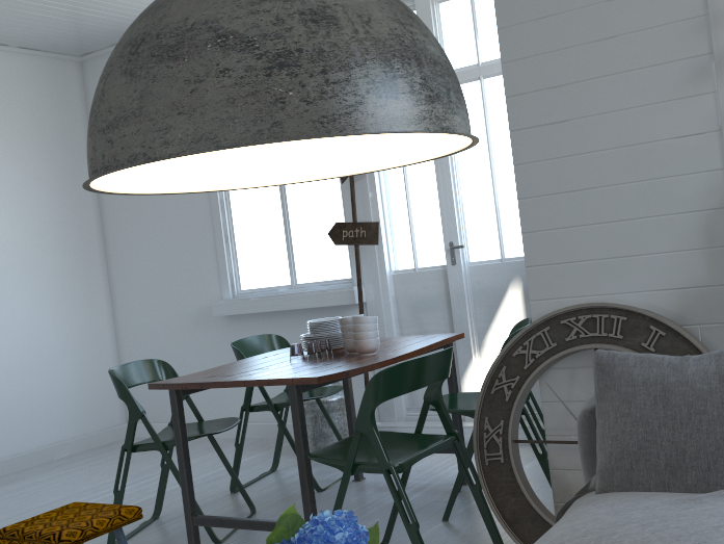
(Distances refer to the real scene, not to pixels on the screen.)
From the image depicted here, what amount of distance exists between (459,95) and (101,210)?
7947mm

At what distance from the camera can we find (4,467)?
25.1 ft

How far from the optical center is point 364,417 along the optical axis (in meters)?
3.84

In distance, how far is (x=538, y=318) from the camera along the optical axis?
12.9ft

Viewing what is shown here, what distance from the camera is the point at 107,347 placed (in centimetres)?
874

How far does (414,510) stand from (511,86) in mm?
2455

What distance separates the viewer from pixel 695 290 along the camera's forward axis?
3.65m

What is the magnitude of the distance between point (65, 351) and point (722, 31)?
6.50 m

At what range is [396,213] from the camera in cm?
713

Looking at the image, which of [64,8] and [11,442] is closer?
[64,8]

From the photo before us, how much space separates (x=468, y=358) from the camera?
22.3 feet

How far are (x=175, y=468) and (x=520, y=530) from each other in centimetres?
199

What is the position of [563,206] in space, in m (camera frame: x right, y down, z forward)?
(0.85, -0.28, 3.91)

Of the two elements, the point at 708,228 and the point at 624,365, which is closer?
the point at 624,365

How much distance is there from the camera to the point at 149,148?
1.17m

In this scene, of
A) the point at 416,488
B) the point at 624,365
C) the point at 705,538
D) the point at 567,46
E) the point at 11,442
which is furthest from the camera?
the point at 11,442

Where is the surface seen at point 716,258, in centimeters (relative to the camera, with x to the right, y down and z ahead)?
(138, -5, 360)

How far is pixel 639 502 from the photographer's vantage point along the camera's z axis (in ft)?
9.73

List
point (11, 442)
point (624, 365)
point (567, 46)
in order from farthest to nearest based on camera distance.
point (11, 442), point (567, 46), point (624, 365)

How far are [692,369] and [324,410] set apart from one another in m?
3.62

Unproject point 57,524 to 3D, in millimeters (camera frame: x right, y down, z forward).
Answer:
(-1176, 975, 3539)

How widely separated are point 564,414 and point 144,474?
404cm

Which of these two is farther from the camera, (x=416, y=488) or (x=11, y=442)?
(x=11, y=442)
